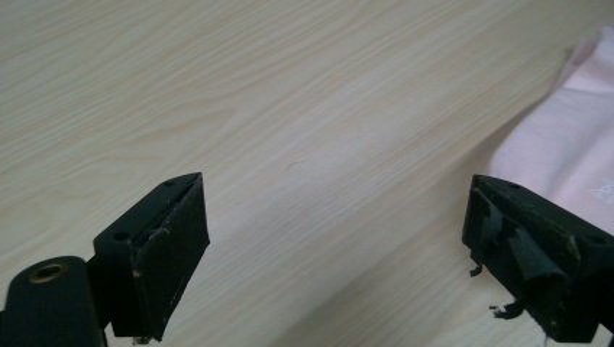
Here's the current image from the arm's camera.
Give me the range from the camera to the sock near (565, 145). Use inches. about 6.5 in
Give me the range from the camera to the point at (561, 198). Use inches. about 6.1 in
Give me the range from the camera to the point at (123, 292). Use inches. about 2.5 in
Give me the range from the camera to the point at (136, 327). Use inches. about 2.6 in
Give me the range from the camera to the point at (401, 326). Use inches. about 5.6 in
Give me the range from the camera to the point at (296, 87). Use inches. about 8.4 in
